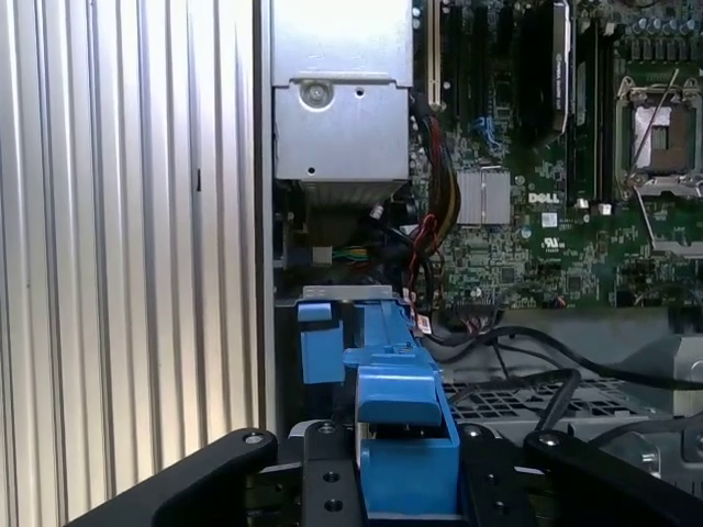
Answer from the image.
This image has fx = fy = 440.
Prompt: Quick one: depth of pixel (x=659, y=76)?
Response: roughly 14.3 inches

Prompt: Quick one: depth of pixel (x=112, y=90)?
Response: roughly 13.9 inches

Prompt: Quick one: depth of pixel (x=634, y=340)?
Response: roughly 15.2 inches

